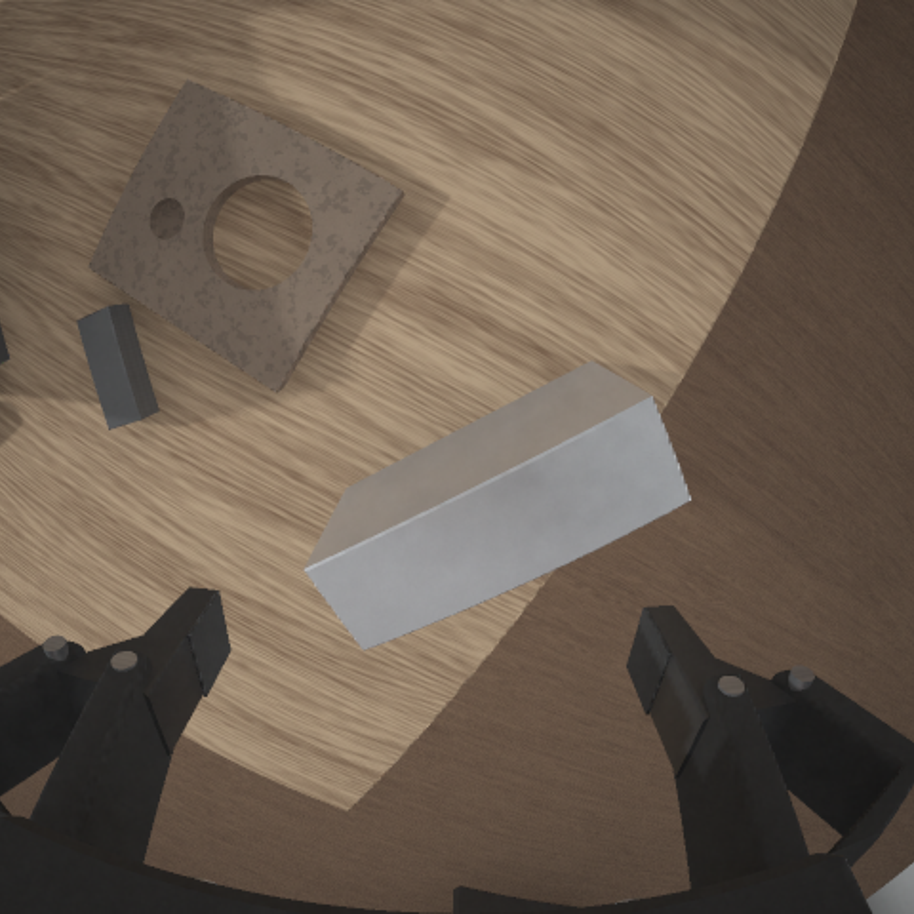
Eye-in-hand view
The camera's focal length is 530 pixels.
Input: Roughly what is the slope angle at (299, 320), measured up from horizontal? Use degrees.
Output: 0
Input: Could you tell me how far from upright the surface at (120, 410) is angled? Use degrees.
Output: 90
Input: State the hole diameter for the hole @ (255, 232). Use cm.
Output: 4.8
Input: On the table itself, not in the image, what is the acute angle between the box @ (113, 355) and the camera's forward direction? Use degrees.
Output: 12
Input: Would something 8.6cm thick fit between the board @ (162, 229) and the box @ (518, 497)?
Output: no
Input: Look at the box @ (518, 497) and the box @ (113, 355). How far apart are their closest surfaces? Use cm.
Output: 9.5
